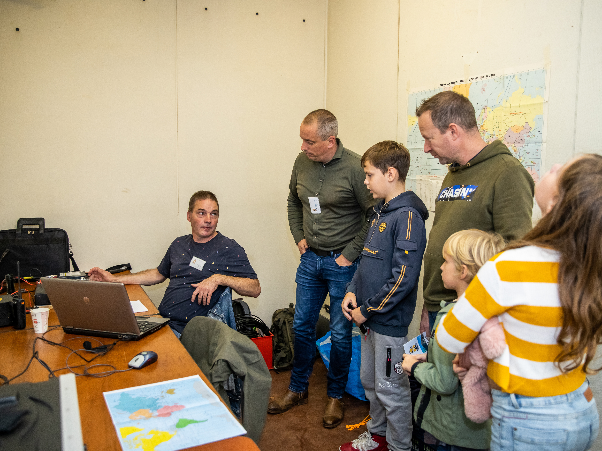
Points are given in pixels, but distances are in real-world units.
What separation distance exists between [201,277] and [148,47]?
6.15 feet

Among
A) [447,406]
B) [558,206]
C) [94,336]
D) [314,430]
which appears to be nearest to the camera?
[558,206]

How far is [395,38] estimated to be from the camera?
295cm

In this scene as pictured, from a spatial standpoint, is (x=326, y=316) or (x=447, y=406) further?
(x=326, y=316)

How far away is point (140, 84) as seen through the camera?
3.25 metres

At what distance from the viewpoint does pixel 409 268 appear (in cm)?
194

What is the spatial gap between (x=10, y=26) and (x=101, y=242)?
5.03 ft

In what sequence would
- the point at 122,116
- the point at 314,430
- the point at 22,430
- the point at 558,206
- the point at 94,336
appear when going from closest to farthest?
1. the point at 22,430
2. the point at 558,206
3. the point at 94,336
4. the point at 314,430
5. the point at 122,116

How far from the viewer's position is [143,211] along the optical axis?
3350 mm

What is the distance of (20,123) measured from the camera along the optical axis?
2966 mm

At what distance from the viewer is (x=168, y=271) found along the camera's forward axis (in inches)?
105

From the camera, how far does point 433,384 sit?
1413 mm

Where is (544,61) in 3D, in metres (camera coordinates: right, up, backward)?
(1.12, 0.76, -1.98)

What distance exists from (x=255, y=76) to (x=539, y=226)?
9.84 ft

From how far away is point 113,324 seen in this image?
1.74m

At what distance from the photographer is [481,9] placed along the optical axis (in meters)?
2.29

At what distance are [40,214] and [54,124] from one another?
0.63 meters

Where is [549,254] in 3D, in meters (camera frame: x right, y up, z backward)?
(0.59, -0.07, -1.03)

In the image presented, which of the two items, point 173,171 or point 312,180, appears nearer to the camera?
point 312,180

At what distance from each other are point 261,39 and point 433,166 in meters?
1.89

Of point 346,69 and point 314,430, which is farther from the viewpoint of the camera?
point 346,69

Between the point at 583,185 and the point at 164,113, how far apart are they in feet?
9.86

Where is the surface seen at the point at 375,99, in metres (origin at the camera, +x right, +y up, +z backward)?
(0.55, 0.92, -3.18)
